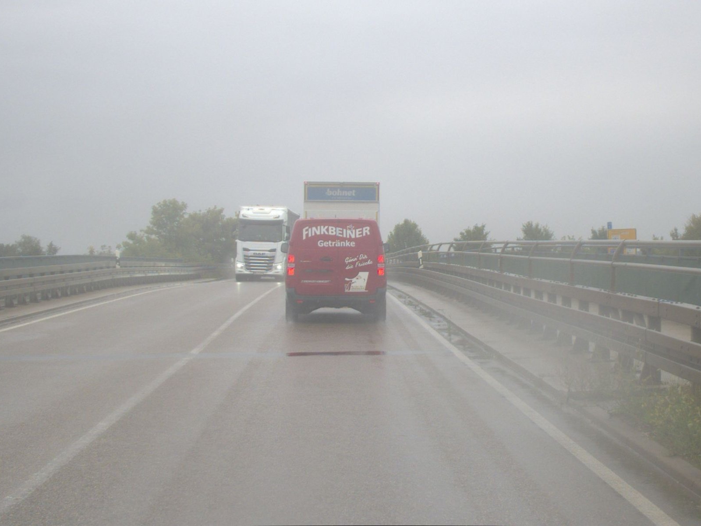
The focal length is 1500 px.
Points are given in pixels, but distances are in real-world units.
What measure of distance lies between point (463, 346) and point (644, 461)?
9411 mm

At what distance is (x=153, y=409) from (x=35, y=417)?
114 cm

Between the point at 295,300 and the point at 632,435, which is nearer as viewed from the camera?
the point at 632,435

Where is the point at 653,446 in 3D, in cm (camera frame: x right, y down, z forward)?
(214, 129, 1060)

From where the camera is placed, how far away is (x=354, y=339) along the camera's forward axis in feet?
86.7

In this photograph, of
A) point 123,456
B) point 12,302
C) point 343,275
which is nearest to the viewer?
point 123,456

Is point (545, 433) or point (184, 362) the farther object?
point (184, 362)

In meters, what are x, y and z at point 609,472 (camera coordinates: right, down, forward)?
(1.67, 1.35, 9.68)

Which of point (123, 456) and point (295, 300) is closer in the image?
point (123, 456)

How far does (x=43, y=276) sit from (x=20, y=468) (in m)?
23.4

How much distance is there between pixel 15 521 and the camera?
8.00 meters

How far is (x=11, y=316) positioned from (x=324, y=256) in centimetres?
588

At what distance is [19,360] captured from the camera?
60.1 ft

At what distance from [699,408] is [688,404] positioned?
3.45ft

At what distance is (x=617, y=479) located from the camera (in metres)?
9.40

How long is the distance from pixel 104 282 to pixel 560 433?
32220 millimetres

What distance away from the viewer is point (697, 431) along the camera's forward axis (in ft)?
33.0

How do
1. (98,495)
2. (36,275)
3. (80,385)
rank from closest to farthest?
(98,495)
(80,385)
(36,275)

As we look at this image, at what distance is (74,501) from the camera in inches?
343

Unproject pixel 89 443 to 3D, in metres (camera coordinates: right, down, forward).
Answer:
(-1.91, 1.31, 11.03)

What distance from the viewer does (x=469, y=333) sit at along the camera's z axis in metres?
24.8

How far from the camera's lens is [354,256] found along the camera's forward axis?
86.4ft

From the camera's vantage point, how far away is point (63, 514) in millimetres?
8237
